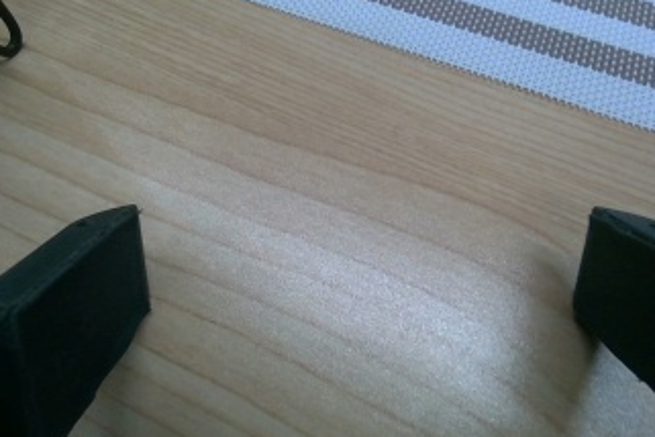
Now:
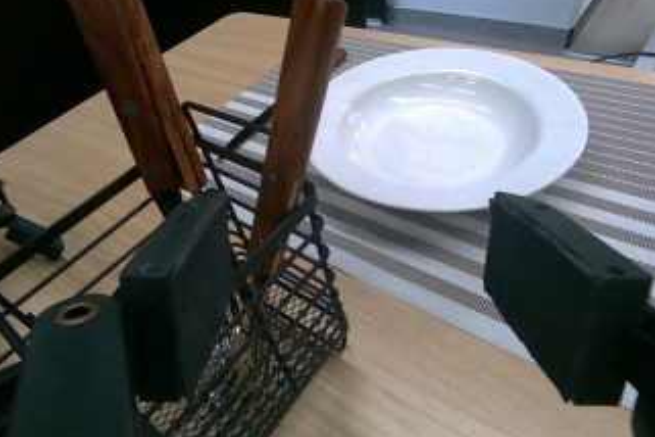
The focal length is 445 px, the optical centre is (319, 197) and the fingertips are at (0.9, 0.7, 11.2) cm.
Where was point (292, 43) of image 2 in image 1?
out of view
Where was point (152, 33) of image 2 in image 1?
out of view
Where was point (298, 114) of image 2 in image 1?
out of view
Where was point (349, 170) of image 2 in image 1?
out of view
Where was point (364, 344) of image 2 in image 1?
[60, 39]
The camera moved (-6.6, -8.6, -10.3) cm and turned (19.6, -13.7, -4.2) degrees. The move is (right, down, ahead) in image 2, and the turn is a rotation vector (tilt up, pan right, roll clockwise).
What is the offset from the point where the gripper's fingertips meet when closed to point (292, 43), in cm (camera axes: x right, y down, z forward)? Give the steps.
Match in image 1: out of view, so can't triangulate
Depth ≈ 13.1 cm
Right of the camera = (x - centre x) · depth / focal length = (292 - 319) · 13.1 / 445 = -0.8 cm
Down from the camera = (y - centre y) · depth / focal length = (43 - 197) · 13.1 / 445 = -4.5 cm
Offset = (right, down, depth) - fingertips = (-0.8, -4.5, 13.1) - (0.9, 0.7, 11.2) = (-1.7, -5.2, 1.9) cm
Between the fingers? no
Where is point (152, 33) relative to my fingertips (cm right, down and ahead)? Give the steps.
Match in image 1: out of view, so can't triangulate
Depth ≈ 18.1 cm
Right of the camera = (x - centre x) · depth / focal length = (152 - 319) · 18.1 / 445 = -6.8 cm
Down from the camera = (y - centre y) · depth / focal length = (33 - 197) · 18.1 / 445 = -6.7 cm
Offset = (right, down, depth) - fingertips = (-6.8, -6.7, 18.1) - (0.9, 0.7, 11.2) = (-7.7, -7.4, 6.9) cm
Between the fingers? no
